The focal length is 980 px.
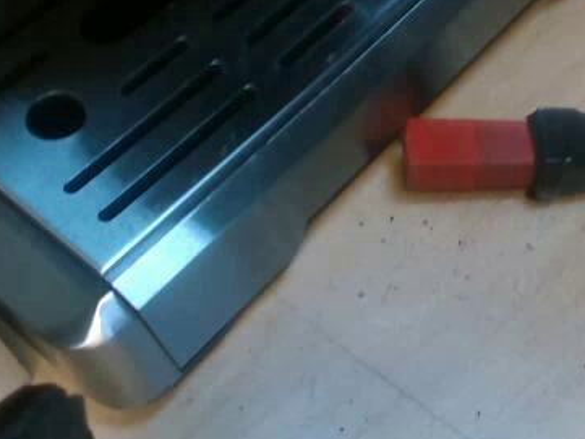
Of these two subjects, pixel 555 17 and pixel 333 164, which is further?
pixel 555 17

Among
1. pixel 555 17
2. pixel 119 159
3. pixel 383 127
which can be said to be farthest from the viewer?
pixel 555 17

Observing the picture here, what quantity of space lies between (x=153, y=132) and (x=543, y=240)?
14.5 centimetres

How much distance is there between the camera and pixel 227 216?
0.308m

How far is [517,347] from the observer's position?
1.096ft

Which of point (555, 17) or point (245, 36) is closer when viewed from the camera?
point (245, 36)

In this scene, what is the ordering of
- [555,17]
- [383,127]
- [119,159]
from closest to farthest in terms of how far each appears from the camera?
[119,159] → [383,127] → [555,17]

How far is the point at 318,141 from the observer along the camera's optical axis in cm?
32.1

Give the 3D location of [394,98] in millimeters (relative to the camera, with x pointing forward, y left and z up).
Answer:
(346, -36, 43)

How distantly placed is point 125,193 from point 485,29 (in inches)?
6.01

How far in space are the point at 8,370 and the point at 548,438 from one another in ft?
0.573

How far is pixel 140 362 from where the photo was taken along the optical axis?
307mm

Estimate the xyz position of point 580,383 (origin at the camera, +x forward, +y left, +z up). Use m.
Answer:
(0.327, -0.098, -0.056)

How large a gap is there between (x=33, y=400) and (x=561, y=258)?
268mm

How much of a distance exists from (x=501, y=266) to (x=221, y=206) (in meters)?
0.108

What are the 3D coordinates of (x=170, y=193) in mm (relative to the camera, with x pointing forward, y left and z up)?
(308, 37, 8)

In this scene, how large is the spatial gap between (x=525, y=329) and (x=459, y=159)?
2.53 inches

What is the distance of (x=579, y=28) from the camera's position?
40.1 centimetres

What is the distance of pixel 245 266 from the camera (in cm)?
32.2

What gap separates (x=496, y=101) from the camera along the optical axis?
1.265ft

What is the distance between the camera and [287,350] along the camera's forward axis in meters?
0.340

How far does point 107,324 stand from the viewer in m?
0.294
